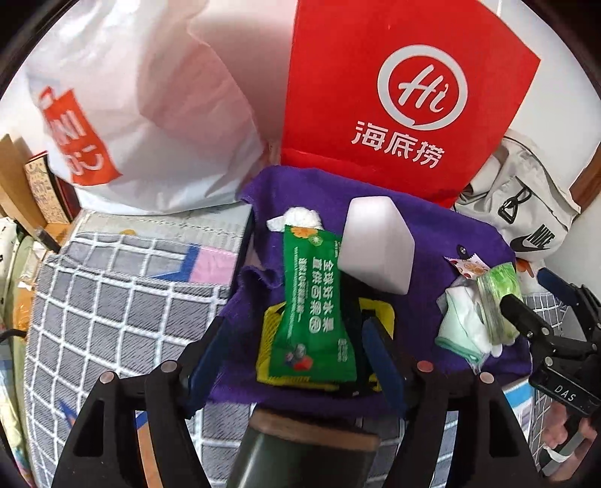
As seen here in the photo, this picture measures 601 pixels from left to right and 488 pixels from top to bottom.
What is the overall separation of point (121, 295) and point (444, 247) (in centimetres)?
36.0

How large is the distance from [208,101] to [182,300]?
162mm

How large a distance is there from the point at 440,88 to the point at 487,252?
0.734 feet

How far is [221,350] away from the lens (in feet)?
0.299

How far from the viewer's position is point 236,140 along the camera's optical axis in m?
0.184

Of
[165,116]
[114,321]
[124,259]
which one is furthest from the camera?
[124,259]

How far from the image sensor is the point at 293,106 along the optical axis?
0.565ft

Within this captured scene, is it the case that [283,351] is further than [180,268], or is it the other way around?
[180,268]

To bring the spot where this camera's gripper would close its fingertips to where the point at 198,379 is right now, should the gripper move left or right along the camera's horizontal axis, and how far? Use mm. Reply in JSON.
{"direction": "left", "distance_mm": 35}

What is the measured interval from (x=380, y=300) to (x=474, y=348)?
0.129 m

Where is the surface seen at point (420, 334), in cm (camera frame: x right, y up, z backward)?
(11.7, -7.0, -18.9)

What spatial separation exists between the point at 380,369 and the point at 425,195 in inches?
8.84

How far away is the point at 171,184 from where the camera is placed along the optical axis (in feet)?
0.552

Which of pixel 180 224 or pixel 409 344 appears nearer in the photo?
pixel 409 344

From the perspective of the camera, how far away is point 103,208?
19.3 cm

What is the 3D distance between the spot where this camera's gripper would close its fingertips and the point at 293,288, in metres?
0.032

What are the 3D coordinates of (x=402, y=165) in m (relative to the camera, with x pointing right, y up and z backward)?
(0.109, 0.098, -0.205)

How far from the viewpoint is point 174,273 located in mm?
188

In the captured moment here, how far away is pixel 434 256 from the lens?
237mm

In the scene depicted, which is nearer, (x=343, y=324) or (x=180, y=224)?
(x=343, y=324)

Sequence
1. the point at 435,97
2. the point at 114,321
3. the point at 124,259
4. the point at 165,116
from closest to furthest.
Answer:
1. the point at 165,116
2. the point at 435,97
3. the point at 114,321
4. the point at 124,259

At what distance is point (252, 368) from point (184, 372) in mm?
79

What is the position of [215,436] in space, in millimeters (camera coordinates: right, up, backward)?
(-62, -134, -130)

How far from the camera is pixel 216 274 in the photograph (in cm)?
19.6

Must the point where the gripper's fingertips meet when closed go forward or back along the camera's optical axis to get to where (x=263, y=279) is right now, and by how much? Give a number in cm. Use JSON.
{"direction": "forward", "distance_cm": 4.4}

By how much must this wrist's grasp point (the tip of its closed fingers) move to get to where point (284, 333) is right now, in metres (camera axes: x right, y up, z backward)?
(-0.008, -0.012, -0.013)

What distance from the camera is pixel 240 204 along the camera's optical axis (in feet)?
0.774
